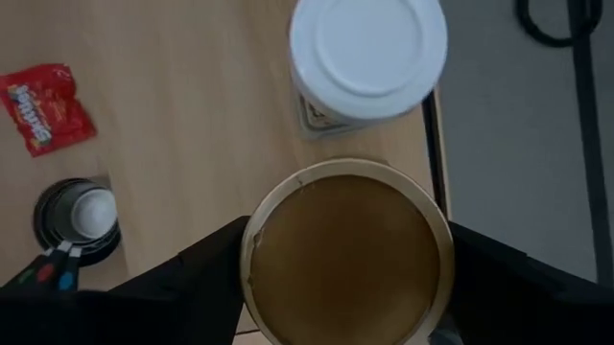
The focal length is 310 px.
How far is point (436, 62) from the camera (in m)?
0.09
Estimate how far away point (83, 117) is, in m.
0.32
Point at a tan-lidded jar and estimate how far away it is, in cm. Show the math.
Pixel: (346, 254)
Edges: (241, 251), (454, 251)
Apparent size = 454 - 241 = 213 px
Actual size ≈ 5.8 cm
Distance from the camera = focal length * actual size / apparent size = 310 * 5.8 / 213 = 8.4 cm
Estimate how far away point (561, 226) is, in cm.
118.4
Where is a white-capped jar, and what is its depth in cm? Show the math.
Pixel: (367, 53)
Edges: (293, 67), (443, 67)
Apparent size = 443 - 293 = 150 px
Actual size ≈ 4.3 cm
Distance from the camera = focal length * actual size / apparent size = 310 * 4.3 / 150 = 8.9 cm
